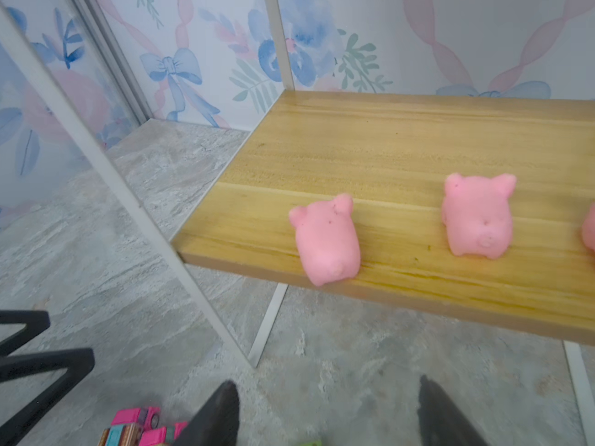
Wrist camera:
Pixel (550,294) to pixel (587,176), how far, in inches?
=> Looks like 3.7 inches.
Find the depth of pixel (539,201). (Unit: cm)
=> Looks like 16.4 centimetres.
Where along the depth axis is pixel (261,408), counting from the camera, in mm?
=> Estimated at 276 millimetres.
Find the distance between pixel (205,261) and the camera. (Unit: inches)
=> It's roughly 7.3 inches from the lens.
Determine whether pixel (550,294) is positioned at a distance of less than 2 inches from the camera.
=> No
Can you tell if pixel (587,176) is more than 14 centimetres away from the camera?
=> Yes
